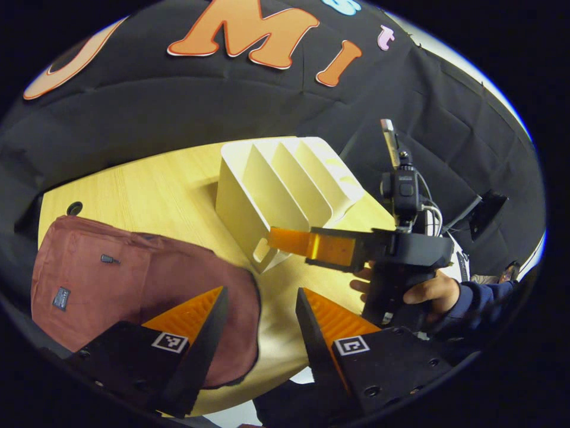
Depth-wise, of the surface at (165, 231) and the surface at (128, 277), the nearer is the surface at (128, 277).
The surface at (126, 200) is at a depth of 13 inches.
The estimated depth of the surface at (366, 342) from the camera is 3 inches.
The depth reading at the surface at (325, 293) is 16 inches.
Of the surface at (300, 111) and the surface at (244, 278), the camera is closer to the surface at (244, 278).
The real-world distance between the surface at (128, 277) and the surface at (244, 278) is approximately 8 inches.
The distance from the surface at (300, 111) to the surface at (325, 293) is 26 inches.
